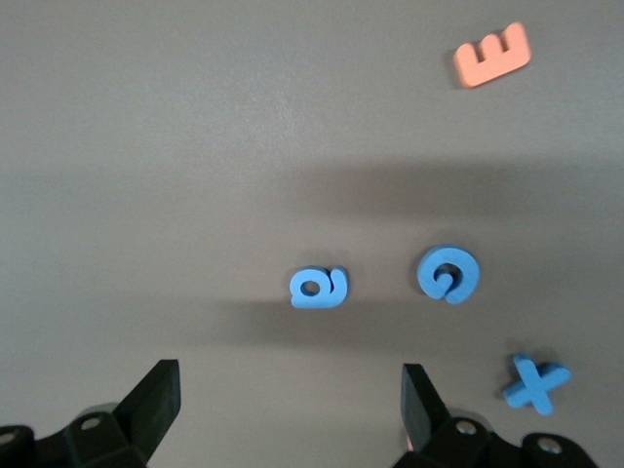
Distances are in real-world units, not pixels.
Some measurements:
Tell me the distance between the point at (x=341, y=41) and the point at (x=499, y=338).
The Euclidean distance from the point at (x=341, y=41) to the point at (x=499, y=338) measures 7.5 inches.
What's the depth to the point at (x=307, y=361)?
The distance from the camera to the point at (x=307, y=361) is 9.4 inches.
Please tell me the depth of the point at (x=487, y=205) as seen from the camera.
From the look of it, the point at (x=487, y=205) is 8.1 inches from the camera.
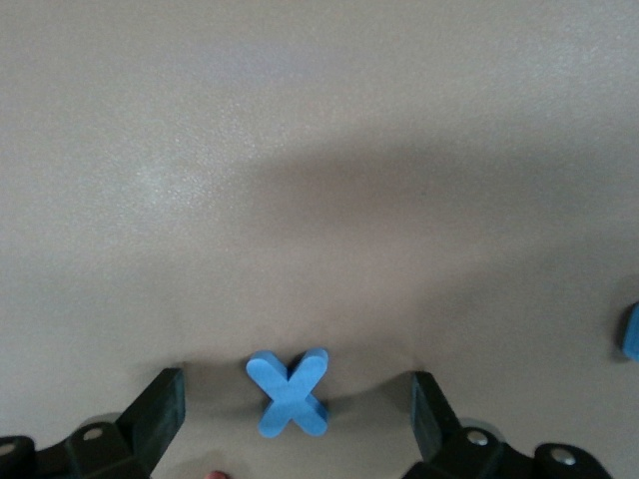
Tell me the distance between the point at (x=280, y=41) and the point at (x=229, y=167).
The Euclidean distance from the point at (x=280, y=41) to the point at (x=229, y=167) measures 1.7 inches.
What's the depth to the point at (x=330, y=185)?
The distance from the camera to the point at (x=330, y=185) is 5.2 inches.
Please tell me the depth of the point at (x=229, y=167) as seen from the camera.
From the look of it, the point at (x=229, y=167) is 5.2 inches from the camera.
